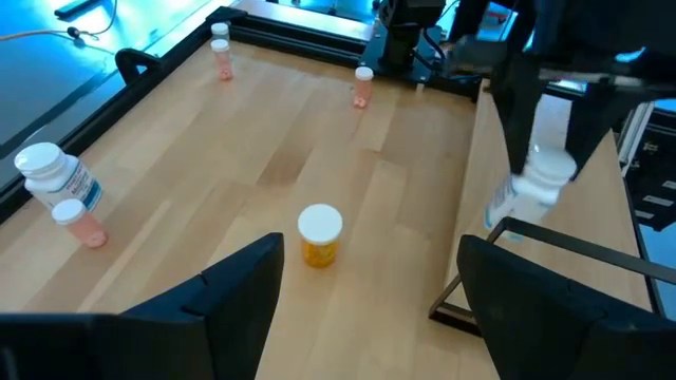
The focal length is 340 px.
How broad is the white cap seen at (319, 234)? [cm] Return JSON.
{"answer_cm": 4.4}
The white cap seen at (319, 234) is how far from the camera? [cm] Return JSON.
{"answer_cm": 33.5}
